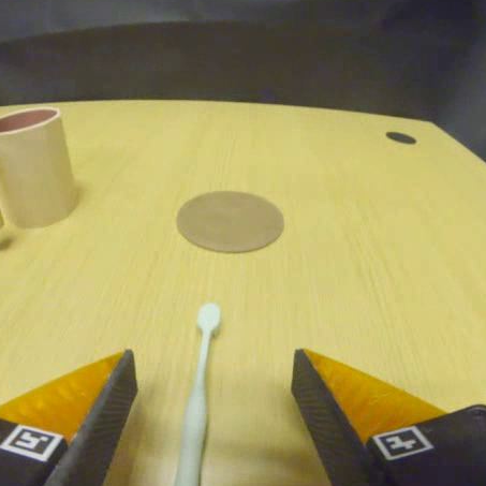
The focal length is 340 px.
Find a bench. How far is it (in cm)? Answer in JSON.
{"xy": [440, 264], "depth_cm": 24.5}
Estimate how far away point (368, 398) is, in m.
0.095
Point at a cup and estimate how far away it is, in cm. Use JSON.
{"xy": [30, 165], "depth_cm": 26.4}
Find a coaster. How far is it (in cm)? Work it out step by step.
Position in the image: (230, 221)
Opposite edges: (176, 222), (283, 222)
Span in the image = 283 − 176 = 107 px
Real span ≈ 9.6 cm
Depth = focal length × real span / span in the image = 340 × 9.6 / 107 = 30.5 cm
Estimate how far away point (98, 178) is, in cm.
37.8
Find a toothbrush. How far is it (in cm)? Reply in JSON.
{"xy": [191, 437], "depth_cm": 13.4}
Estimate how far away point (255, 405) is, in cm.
15.7
